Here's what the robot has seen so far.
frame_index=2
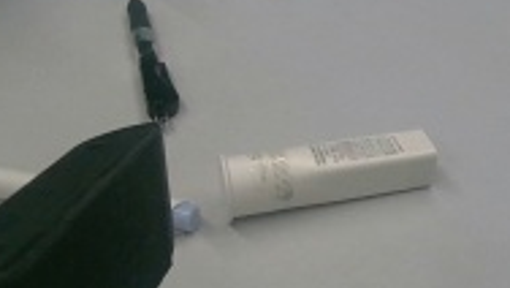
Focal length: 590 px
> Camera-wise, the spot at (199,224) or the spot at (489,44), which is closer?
The spot at (199,224), it seems.
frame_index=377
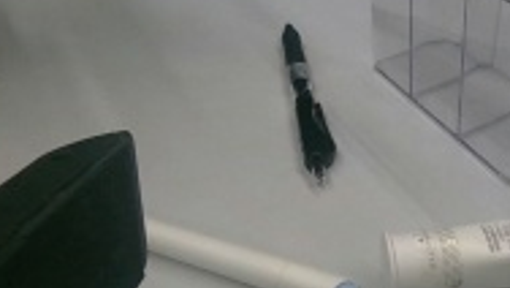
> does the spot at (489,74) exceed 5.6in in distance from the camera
Yep
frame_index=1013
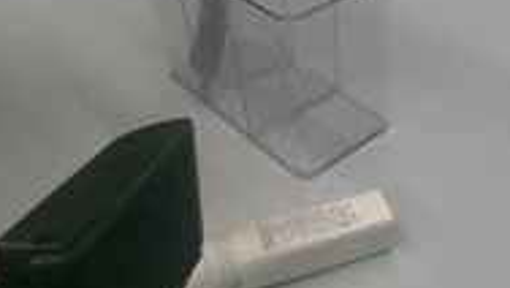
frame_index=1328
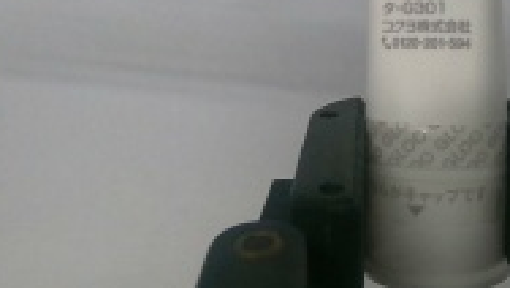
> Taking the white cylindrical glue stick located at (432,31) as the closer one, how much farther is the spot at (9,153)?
The spot at (9,153) sits 5.8in further back.
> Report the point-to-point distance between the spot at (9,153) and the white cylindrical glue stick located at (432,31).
Looks like 7.3in.
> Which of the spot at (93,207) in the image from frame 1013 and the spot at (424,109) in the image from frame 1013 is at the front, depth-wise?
Looks like the spot at (93,207) in the image from frame 1013.
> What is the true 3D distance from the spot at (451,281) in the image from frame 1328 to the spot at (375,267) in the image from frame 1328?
My estimate is 0.5in.
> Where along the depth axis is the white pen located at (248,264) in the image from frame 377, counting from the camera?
Depth: 9.0in.
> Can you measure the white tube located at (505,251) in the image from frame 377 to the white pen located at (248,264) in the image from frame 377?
That's roughly 3.7in.
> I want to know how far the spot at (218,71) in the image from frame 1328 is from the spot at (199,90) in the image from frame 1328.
Around 0.4in.
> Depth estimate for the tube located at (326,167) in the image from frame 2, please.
It's 9.2in away.
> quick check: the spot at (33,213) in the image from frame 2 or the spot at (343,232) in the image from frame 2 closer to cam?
Going with the spot at (33,213) in the image from frame 2.
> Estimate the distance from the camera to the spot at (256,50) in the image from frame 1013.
Close to 9.8in.
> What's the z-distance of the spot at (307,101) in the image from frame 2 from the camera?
I'd estimate 12.1in.
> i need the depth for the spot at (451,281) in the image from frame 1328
3.4in or so.
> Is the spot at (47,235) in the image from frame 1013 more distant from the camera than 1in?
Yep
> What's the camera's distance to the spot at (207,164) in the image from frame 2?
I'd say 10.7in.
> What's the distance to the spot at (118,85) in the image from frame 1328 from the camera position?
I'd say 8.3in.
